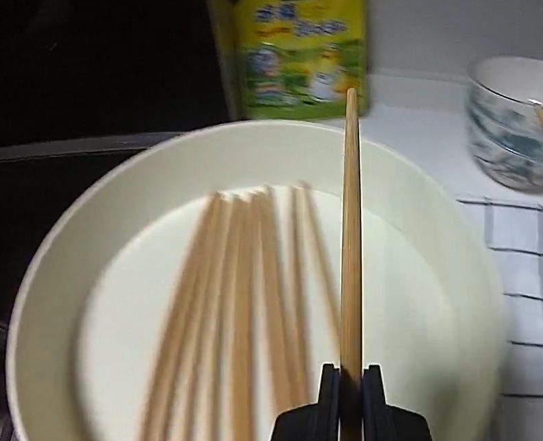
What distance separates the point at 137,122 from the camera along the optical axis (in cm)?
43.5

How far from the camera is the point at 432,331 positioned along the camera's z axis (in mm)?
241

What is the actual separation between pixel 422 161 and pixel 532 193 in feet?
0.365

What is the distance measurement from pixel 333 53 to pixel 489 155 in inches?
7.10

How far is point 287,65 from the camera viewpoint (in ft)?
1.325

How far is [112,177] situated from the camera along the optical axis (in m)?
0.293

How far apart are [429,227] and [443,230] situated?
16 millimetres

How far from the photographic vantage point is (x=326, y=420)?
88 mm

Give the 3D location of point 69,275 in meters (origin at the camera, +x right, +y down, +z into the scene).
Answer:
(-0.148, 0.034, 0.277)

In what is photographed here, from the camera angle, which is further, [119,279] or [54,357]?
[119,279]

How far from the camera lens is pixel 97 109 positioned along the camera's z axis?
43.3cm

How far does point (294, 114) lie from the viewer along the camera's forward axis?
1.411ft

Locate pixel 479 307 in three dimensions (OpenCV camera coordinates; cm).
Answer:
(11.5, 4.7, 20.8)

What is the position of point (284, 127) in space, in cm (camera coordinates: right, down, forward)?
(0.8, -6.8, 30.4)

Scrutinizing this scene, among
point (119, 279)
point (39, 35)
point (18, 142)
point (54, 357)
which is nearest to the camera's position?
point (54, 357)

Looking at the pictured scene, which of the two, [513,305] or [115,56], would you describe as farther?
[115,56]

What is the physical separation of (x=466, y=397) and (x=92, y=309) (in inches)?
10.29

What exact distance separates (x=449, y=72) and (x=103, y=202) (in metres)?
0.355

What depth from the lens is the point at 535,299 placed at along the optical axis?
0.264 metres

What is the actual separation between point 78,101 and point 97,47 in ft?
0.267

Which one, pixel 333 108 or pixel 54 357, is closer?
pixel 54 357

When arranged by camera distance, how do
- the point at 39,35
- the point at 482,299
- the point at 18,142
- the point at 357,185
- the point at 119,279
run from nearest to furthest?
the point at 357,185 < the point at 482,299 < the point at 119,279 < the point at 39,35 < the point at 18,142

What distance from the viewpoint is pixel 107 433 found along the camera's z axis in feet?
0.740
